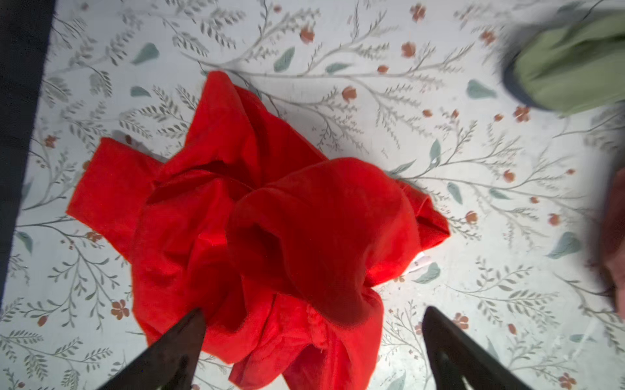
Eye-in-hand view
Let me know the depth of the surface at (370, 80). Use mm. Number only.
225
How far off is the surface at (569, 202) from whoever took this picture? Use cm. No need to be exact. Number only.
21
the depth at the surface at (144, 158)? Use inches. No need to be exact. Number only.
9
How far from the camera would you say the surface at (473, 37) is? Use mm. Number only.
224
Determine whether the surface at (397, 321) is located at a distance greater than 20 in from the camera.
no
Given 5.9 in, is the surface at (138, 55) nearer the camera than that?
no
